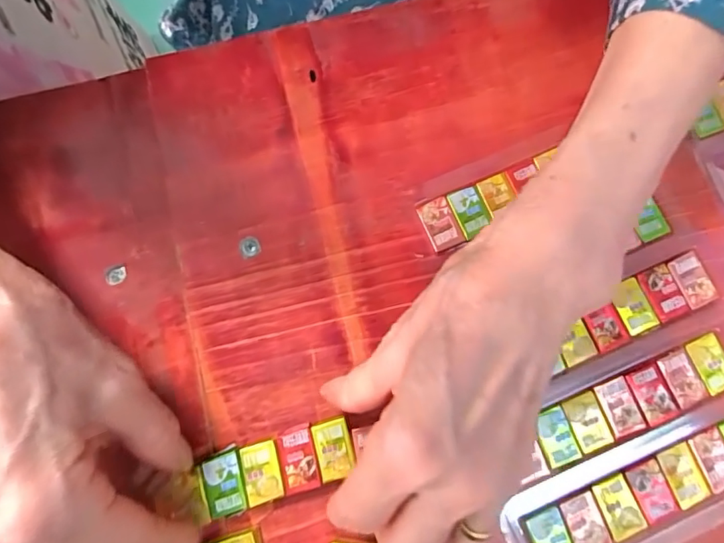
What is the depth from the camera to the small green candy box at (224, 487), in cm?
22.1
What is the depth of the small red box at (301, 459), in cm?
22.5
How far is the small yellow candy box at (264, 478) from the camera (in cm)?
22.3
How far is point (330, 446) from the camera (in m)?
0.222
